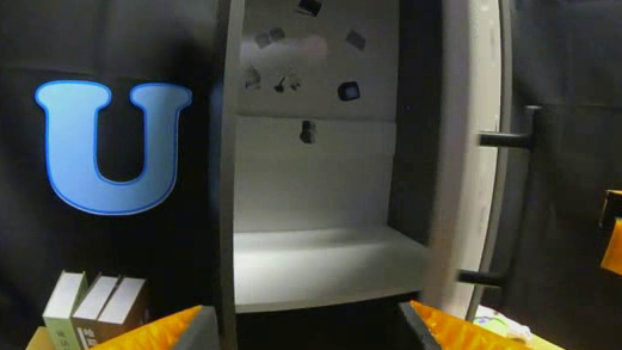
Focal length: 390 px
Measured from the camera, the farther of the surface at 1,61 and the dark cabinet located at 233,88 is the surface at 1,61.
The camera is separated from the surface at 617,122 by 842 mm.
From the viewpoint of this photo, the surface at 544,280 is 1084 mm away.
